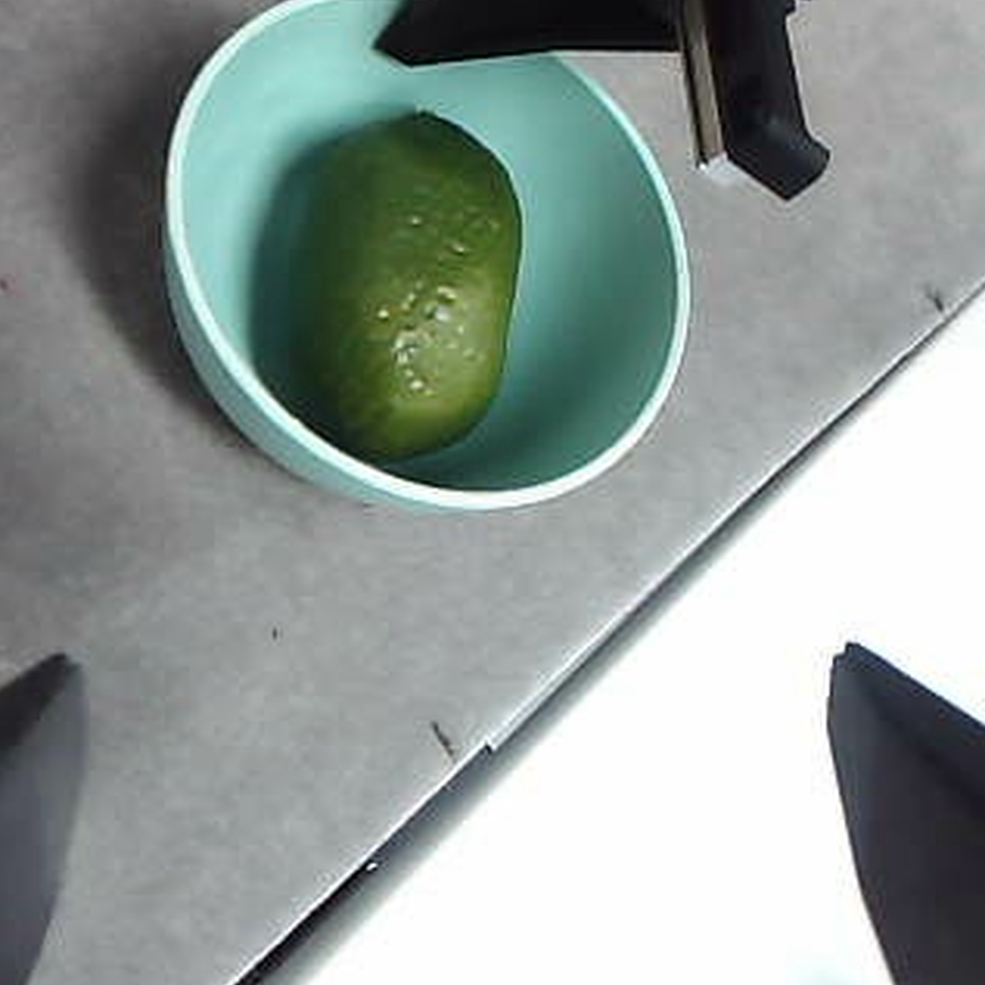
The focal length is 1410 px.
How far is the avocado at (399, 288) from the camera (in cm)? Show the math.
Real size: about 5.1 cm
Opposite edges: (293, 274), (512, 304)
Size in the image = sqrt((512 - 293)^2 + (304 - 274)^2) = 221 px
Distance = focal length * real size / size in the image = 1410 * 5.1 / 221 = 32.5 cm
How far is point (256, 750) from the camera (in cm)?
30.0
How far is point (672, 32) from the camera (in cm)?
29.2
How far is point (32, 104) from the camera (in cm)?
32.5
